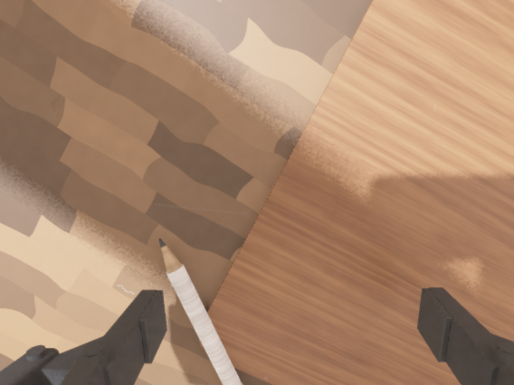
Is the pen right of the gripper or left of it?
left

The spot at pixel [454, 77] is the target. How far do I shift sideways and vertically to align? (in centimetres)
right by 5.6, up by 8.2

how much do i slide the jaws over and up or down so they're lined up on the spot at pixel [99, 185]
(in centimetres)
left by 7.5, up by 4.3

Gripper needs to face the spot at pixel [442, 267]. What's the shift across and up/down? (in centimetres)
right by 6.1, up by 1.0

